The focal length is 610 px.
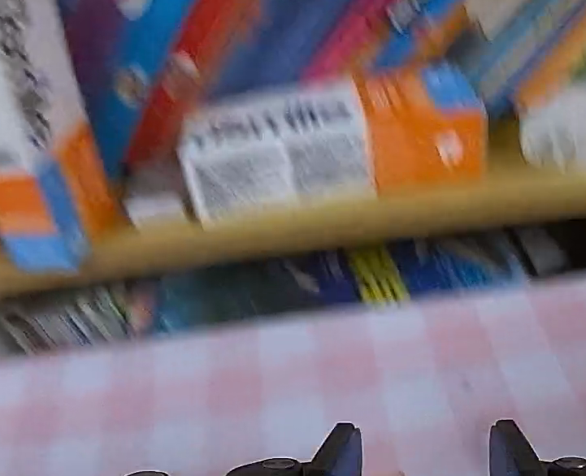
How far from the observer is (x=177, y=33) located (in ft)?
0.994

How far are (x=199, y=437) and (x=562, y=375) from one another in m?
0.159

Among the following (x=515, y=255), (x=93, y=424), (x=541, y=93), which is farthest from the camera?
(x=515, y=255)

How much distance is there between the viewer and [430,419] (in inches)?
9.24

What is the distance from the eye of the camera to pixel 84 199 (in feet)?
0.988

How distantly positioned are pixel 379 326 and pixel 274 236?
0.067 metres

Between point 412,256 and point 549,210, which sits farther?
point 412,256

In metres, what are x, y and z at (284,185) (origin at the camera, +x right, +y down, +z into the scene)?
(-0.005, -0.025, 0.291)

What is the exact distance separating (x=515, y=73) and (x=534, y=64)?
0.040ft

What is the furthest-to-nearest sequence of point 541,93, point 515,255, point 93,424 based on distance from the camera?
point 515,255 → point 541,93 → point 93,424

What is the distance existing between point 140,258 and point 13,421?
0.352ft

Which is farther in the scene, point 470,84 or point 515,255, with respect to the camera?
point 515,255

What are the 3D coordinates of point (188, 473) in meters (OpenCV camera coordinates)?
(-0.046, 0.095, 0.237)

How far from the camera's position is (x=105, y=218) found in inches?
12.58

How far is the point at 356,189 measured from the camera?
0.963 ft

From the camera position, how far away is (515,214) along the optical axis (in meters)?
0.288

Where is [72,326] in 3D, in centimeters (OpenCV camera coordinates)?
(-14.7, 5.4, 37.9)

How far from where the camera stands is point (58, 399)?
11.20 inches

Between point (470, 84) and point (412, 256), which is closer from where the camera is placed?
point (470, 84)

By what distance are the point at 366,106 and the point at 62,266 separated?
0.171m

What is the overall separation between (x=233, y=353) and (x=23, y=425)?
116 mm

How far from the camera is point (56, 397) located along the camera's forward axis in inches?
11.26

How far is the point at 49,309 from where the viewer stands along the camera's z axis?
0.379 meters
